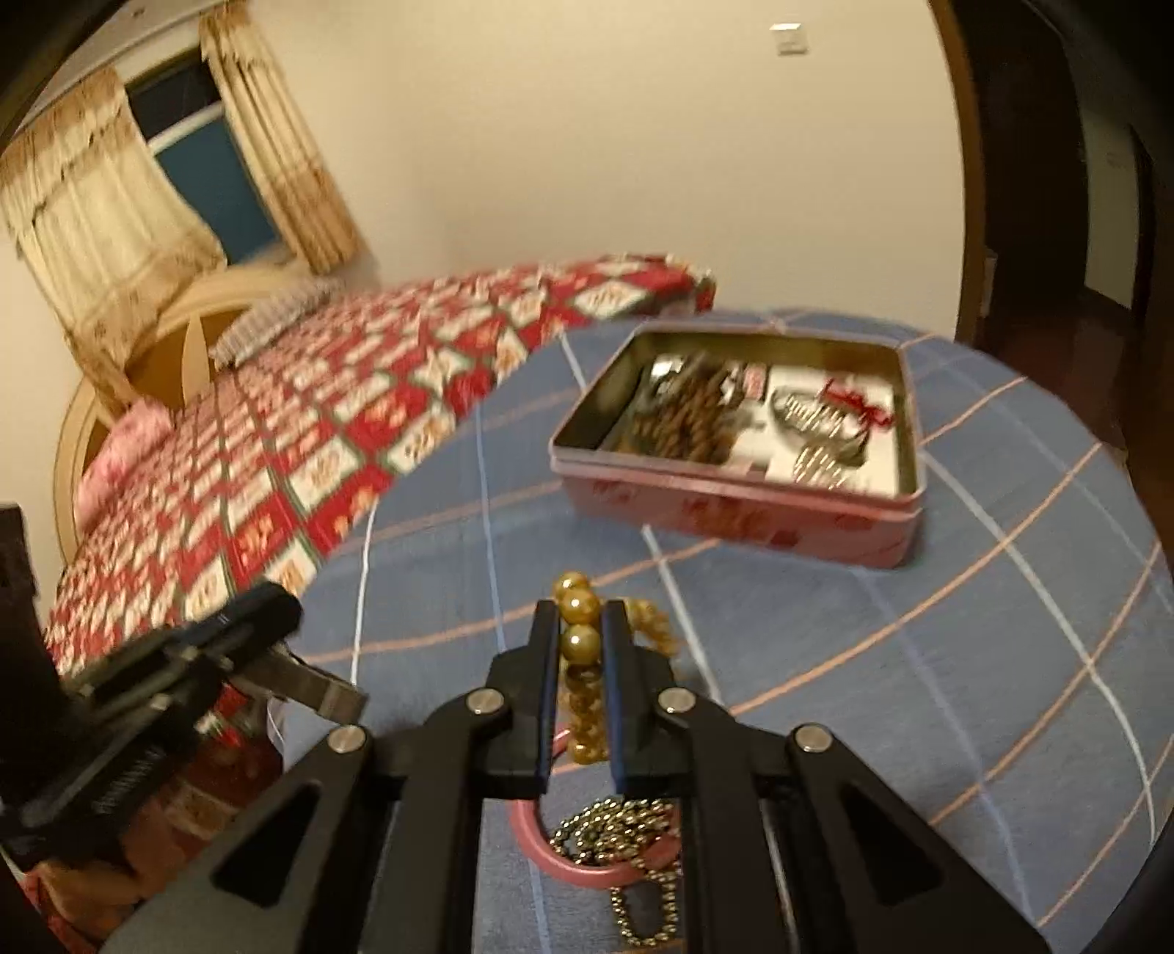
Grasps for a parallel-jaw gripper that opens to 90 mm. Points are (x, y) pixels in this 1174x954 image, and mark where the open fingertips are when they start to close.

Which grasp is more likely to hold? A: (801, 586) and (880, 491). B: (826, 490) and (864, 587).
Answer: B

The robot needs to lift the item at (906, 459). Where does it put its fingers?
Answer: [[863, 443], [937, 443]]

